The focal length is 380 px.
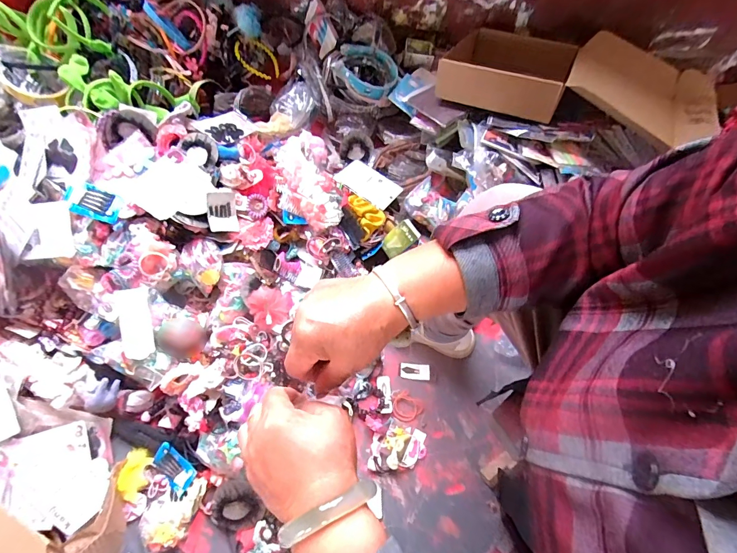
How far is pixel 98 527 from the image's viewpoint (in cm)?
54.9

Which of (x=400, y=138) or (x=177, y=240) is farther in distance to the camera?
(x=400, y=138)

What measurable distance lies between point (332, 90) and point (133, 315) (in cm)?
72.3

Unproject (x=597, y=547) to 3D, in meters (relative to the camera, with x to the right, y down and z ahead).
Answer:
(0.132, 0.156, 0.217)

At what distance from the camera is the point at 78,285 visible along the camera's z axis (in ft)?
2.341

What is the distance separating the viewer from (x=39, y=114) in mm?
785

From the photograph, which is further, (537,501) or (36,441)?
(36,441)

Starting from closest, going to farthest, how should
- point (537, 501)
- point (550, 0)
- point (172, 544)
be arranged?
point (537, 501) → point (172, 544) → point (550, 0)

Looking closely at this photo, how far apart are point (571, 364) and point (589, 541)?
11.0 centimetres

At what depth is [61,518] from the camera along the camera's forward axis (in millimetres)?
654

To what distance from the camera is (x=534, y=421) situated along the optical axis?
0.896 ft

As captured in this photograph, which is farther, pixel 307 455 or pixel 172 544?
pixel 172 544

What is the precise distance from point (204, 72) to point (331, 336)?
108.8 cm

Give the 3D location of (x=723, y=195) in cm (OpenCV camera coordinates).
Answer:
(18.1, -4.1, 19.2)

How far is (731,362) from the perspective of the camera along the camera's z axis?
0.169 metres

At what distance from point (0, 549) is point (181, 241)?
534 mm

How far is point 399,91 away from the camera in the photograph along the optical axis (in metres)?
0.976

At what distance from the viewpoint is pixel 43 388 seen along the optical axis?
69.8 cm

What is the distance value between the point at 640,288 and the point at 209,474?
2.432 ft

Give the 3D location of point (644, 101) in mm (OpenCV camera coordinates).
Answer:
(716, -455, 978)

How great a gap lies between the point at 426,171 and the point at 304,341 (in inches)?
29.08

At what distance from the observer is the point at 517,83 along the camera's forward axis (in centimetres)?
80.7

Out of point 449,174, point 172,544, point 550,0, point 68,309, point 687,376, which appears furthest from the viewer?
point 550,0
